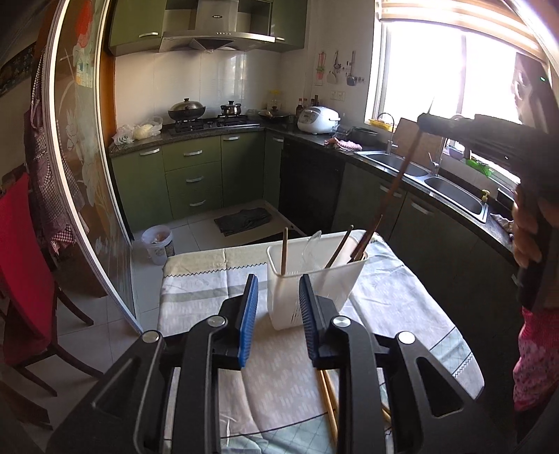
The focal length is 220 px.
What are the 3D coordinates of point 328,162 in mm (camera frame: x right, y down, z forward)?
(300, -397, 1215)

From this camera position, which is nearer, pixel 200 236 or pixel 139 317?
pixel 139 317

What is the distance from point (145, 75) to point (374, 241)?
212.9 centimetres

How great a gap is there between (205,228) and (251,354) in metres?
1.60

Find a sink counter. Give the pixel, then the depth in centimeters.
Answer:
[437, 182], 99.2 centimeters

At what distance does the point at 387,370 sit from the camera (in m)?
0.06

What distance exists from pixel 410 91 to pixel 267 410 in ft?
6.10

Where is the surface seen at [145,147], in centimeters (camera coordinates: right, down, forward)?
(-93.2, -57.8, 123.5)

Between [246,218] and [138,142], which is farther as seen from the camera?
[246,218]

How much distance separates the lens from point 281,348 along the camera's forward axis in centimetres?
32.6

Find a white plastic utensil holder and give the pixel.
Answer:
(314,276)

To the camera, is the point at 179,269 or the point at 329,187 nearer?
the point at 179,269

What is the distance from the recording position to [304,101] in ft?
5.88

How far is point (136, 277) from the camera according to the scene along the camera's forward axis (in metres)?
1.25

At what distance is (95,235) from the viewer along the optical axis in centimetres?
70.5

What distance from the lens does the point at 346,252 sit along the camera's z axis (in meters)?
0.33

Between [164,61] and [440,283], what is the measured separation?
2.56 m

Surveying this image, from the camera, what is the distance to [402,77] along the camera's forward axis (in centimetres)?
112.2

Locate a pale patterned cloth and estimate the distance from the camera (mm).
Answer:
[196, 290], 415 mm

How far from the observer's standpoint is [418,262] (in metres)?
0.87
